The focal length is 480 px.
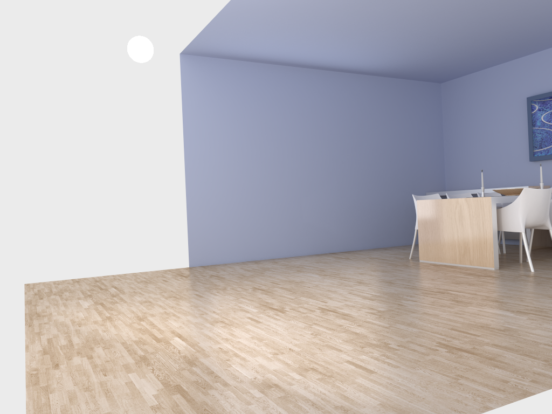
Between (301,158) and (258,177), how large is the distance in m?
0.74

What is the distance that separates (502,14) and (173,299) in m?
4.54

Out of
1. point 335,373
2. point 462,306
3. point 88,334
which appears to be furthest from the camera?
point 462,306

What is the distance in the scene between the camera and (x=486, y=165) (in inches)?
293

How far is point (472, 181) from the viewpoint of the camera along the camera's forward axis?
7.68 meters

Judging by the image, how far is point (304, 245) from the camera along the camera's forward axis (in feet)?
22.4

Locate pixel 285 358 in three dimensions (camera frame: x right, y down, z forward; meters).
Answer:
(0.05, 0.71, 2.24)

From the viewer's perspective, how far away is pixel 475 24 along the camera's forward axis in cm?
547

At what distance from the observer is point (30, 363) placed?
2341 millimetres

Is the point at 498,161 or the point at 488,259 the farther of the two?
the point at 498,161

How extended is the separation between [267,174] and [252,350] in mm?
4343

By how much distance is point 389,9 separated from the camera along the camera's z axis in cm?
493

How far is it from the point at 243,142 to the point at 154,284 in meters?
2.50

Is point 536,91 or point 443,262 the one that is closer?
point 443,262

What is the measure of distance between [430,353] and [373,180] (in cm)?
539

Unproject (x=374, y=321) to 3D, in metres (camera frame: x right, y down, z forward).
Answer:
(0.59, 0.69, 2.87)

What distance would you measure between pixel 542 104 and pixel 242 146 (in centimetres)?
413

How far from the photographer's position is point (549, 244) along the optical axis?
21.4 feet

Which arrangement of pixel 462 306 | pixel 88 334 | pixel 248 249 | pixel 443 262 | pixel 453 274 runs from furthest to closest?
pixel 248 249 > pixel 443 262 > pixel 453 274 > pixel 462 306 > pixel 88 334

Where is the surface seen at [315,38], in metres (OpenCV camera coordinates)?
(0.47, -2.01, 5.68)

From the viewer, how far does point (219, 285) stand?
4.48 metres

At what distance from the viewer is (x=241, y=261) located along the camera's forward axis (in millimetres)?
6369

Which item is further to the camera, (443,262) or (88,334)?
(443,262)
